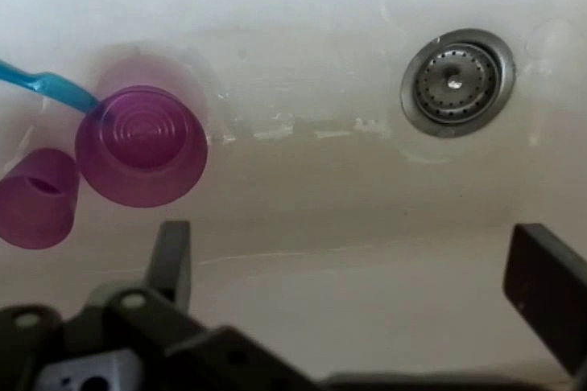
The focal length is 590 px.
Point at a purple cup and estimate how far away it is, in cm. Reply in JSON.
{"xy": [31, 200], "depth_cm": 56.3}
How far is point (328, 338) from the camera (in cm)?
59.0
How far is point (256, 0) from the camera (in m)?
0.523
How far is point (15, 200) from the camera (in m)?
0.550
